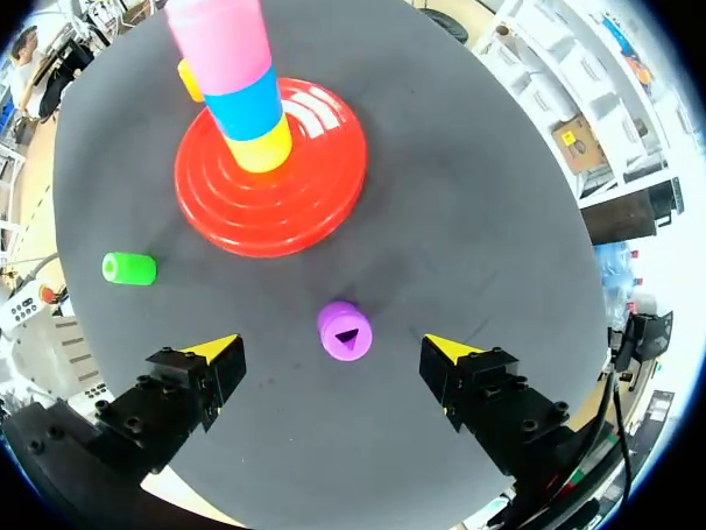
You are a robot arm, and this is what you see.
Please determine how far apart the point at (537, 312) and the point at (182, 185) are. I need it in mm. Digits only.

383

Please tell me the depth of the point at (354, 449) as seen from the camera. I need it in mm. Digits only.

189

What distance is the point at (139, 330) from the camera at, in mm? Digits only.

168

What's the camera depth reading for the point at (182, 185), in mm? Digits only.

162

Guess how far the point at (537, 312) is from the lens. I need it in mm. Digits only.

224

Work out how far the point at (162, 107) is from the camera's viewpoint. I need it in mm. Digits only.

178

distance camera the point at (402, 195)
I need it in mm. Digits only.

208

What's the range from the camera to the point at (406, 228), in mm? Digits only.

207

